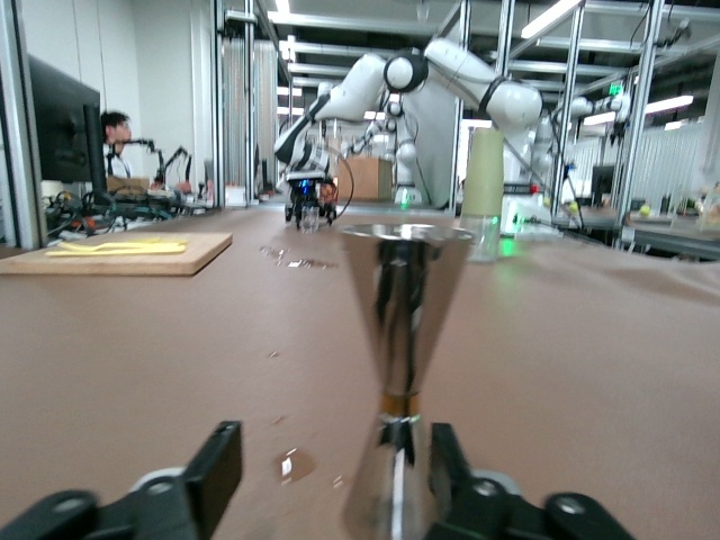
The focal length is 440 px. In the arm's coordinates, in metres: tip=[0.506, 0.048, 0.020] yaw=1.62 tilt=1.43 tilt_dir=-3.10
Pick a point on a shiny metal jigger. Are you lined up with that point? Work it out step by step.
Shiny metal jigger: pixel (403, 371)
Where the gripper would land, going straight down: (335, 518)
Gap right in the picture ≈ 0.025 m
Gap up in the picture ≈ 0.003 m
Picture right, in the arm's axes = (cos(yaw), sin(yaw)) = (cos(1.62), sin(1.62)) = (-0.049, 0.999)
Picture up, in the arm's axes = (-sin(yaw), cos(yaw)) = (-0.999, -0.049)
Move = gap right × picture right + gap up × picture up = 0.025 × (-0.049, 0.999) + 0.003 × (-0.999, -0.049) = (-0.004, 0.025) m
Target = tip + move = (0.506, 0.048) + (-0.004, 0.025) = (0.502, 0.073) m
Distance to move = √((-0.004)² + 0.025²) = 0.025 m
Lined up (within 0.02 m)? 0.025 ≥ 0.02, so no
